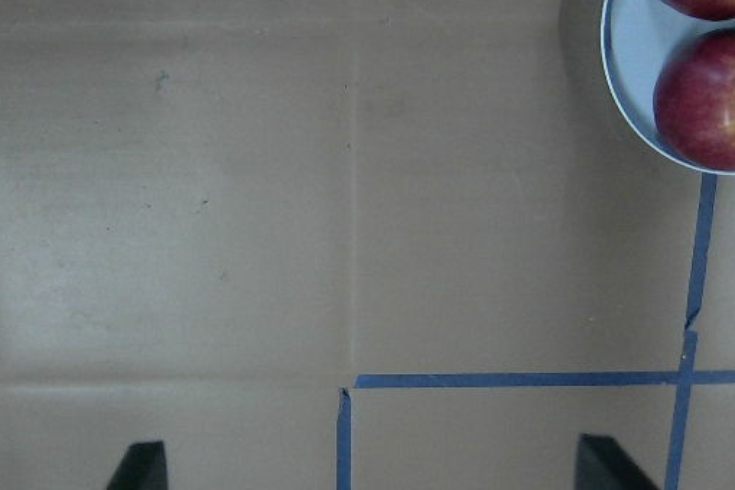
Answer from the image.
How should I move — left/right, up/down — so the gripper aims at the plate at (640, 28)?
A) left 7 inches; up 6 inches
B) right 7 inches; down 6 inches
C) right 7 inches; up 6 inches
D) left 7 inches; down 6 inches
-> C
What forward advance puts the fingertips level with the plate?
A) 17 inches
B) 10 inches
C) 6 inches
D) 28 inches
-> B
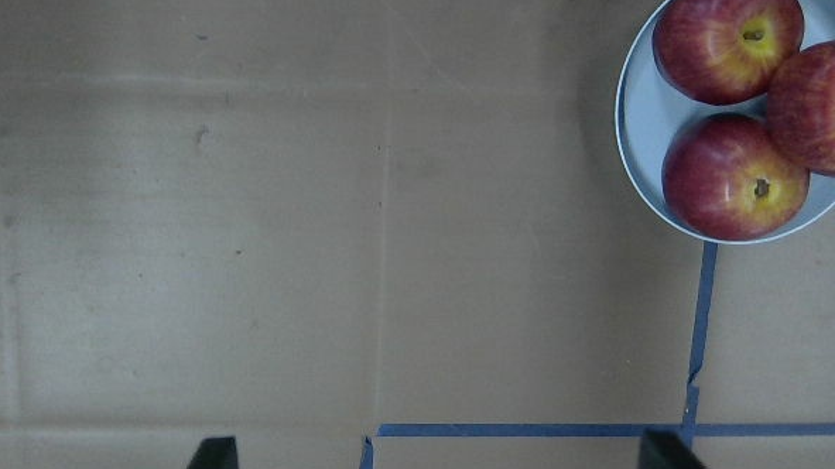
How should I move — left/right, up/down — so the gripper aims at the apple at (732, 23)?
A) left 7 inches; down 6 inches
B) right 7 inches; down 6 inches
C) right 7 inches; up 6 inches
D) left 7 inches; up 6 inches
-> C
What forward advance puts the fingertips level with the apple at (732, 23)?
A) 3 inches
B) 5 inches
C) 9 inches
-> C
